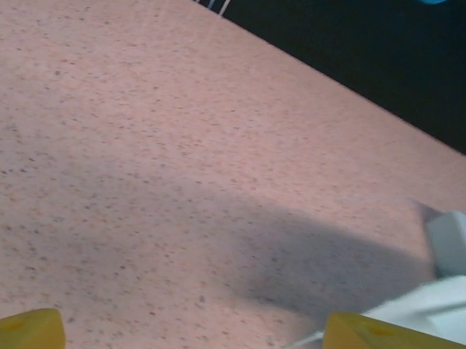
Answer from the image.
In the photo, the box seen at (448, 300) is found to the right of the gripper.
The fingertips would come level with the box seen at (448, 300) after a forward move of 3.1 inches.
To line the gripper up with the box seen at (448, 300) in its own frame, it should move 5.5 inches right and 2.4 inches down.
